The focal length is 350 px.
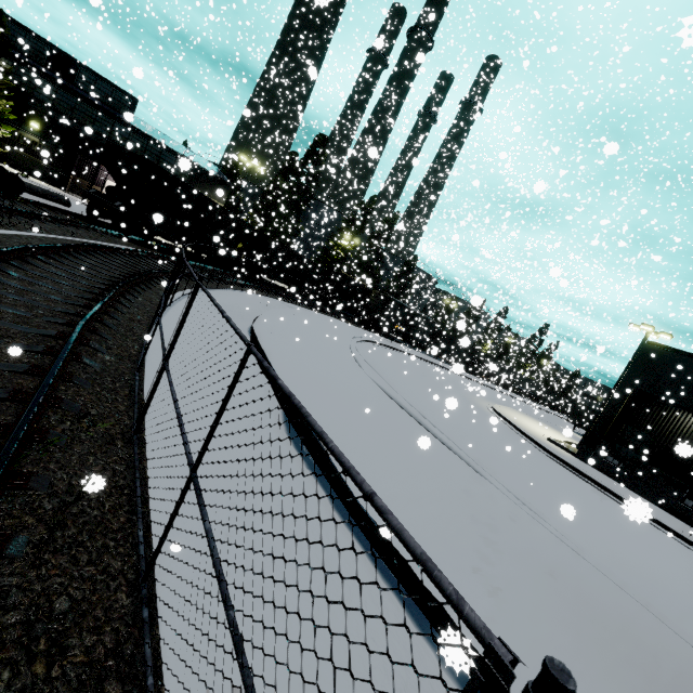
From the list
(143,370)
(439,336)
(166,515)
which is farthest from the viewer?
(439,336)

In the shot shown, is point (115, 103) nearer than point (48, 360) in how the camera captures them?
No

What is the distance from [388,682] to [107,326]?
708 centimetres

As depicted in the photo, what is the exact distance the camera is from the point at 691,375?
18250 millimetres

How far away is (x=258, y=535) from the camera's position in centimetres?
372

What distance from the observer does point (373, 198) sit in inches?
1829

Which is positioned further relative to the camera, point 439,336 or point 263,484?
point 439,336

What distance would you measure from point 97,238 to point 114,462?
16.2 metres

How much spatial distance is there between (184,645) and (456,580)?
128 inches

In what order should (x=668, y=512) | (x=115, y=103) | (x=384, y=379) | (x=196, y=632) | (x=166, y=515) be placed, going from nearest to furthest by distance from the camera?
(x=196, y=632) → (x=166, y=515) → (x=384, y=379) → (x=668, y=512) → (x=115, y=103)

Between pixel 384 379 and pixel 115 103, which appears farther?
pixel 115 103

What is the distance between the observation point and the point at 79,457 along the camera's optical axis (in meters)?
3.44

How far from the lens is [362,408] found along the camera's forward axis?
9.47m

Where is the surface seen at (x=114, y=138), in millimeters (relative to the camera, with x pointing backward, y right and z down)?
(-30250, -20277, -18197)

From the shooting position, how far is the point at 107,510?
121 inches

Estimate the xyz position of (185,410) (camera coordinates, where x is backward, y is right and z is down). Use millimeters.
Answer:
(-5418, -2514, 1007)

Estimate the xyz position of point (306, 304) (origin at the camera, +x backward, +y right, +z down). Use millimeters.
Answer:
(-34469, -3932, -4147)

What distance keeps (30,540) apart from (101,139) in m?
38.3

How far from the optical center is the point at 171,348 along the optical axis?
406 cm

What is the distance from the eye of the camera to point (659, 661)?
188 inches

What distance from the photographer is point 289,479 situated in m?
4.98

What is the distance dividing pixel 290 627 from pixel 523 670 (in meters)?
2.46

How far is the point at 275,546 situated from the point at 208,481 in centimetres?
113
